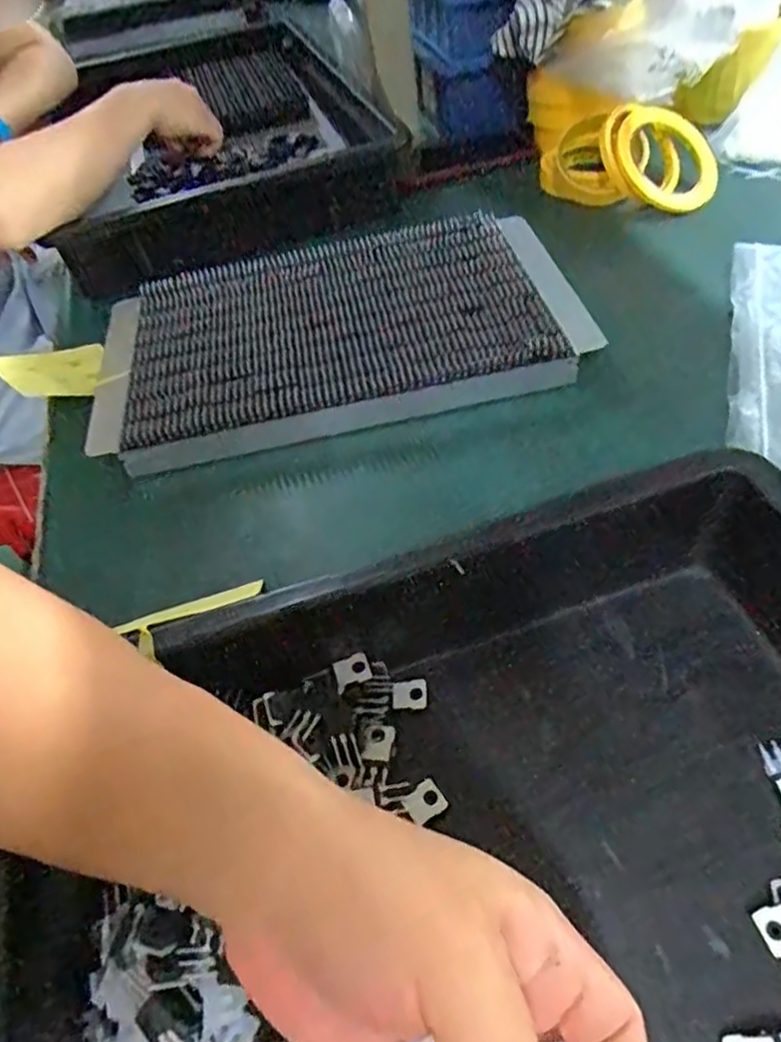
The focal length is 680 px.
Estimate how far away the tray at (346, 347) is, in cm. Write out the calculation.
Edges: (83, 449), (606, 337)
Actual size ≈ 43.8 cm
Size in pixels = √((606 - 83)² + (449 - 337)²) = 535 px
Distance from the camera = focal length × actual size / size in pixels = 680 × 43.8 / 535 = 55.7 cm
